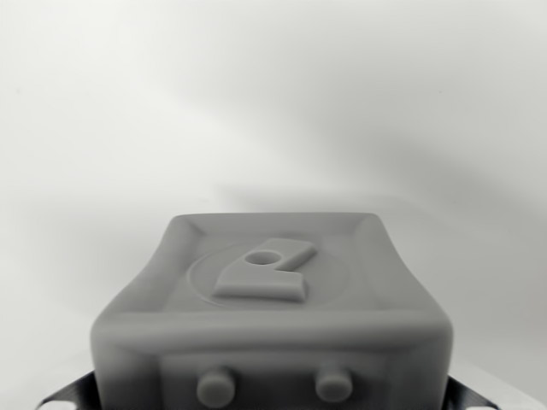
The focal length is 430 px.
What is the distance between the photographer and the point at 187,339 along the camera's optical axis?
0.069 metres

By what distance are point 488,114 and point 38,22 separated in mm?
149

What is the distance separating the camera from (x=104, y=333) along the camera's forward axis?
0.230ft

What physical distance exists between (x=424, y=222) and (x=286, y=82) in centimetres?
6.9

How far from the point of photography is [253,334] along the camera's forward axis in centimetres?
7.0

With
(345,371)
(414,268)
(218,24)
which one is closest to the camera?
(345,371)

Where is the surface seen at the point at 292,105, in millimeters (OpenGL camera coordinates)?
(4, 34, -145)

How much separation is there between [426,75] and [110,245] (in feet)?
0.410

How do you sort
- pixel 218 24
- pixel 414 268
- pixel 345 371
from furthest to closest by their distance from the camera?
pixel 414 268 → pixel 218 24 → pixel 345 371

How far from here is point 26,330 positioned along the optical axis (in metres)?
0.169

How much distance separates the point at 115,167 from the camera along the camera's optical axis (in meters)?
0.151

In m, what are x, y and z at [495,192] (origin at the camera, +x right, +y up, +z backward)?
(0.075, 0.005, -0.152)

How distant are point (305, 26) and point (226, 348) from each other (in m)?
0.107

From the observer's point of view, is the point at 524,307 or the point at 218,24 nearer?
the point at 218,24

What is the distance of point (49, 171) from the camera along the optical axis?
15.2 cm

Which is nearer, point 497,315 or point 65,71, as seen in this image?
point 65,71

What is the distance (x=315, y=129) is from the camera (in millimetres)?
147

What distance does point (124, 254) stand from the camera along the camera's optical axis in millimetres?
160

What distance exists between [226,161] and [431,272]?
85 mm

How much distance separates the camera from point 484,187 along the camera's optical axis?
0.498ft

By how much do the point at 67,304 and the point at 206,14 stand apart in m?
0.117

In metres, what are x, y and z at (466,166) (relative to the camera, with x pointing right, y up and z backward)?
(0.064, 0.014, -0.150)

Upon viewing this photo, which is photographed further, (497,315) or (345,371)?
(497,315)
